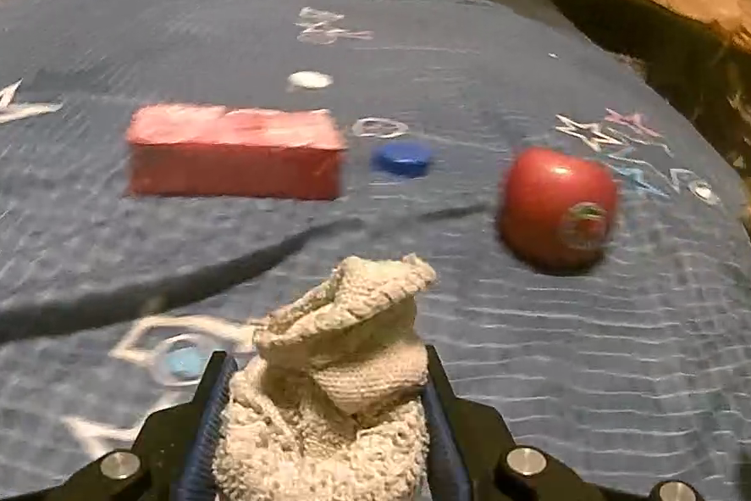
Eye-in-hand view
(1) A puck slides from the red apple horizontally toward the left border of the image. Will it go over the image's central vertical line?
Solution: yes
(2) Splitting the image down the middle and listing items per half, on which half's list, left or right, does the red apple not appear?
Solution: left
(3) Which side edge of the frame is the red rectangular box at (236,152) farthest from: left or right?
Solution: right
